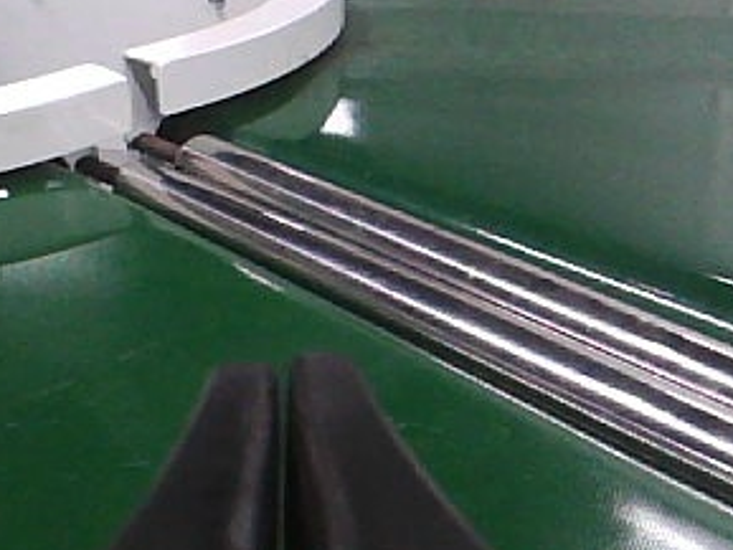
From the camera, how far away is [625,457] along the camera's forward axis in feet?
1.42

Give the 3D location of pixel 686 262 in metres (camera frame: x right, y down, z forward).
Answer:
(0.138, -0.006, 0.561)

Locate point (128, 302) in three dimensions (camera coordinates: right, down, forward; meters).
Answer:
(-0.099, 0.012, 0.524)

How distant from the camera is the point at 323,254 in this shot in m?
0.57

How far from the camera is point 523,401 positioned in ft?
1.52

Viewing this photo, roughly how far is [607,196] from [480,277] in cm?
11.1

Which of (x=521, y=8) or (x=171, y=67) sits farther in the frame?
(x=521, y=8)

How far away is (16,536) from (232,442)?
0.31 meters

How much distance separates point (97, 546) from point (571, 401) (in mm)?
175

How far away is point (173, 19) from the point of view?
108.4 cm

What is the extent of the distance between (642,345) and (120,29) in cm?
73.9

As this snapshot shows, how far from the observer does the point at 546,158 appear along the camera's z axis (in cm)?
67.3

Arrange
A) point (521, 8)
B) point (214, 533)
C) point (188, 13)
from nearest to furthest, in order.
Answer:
point (214, 533) < point (521, 8) < point (188, 13)

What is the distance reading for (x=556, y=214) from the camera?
1.997 ft

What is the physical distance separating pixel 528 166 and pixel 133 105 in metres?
0.22

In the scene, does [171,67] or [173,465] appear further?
[171,67]

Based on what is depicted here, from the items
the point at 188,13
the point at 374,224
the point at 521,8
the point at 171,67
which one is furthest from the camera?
the point at 188,13

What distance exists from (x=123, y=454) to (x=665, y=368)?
0.662 feet

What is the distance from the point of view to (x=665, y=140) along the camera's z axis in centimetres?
69.5

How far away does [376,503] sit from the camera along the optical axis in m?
0.10

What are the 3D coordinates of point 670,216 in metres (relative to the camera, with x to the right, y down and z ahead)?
(0.143, -0.028, 0.604)

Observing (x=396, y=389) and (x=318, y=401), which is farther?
(x=396, y=389)

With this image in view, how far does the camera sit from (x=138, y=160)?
26.32 inches
